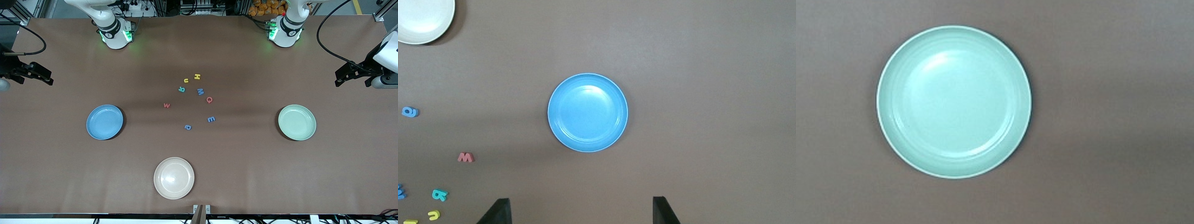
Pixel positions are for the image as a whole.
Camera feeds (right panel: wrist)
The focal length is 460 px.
the mint plate at (955, 102) - width ... 20.2 centimeters.
the mint plate at (955, 102) camera depth ... 61.5 centimeters.
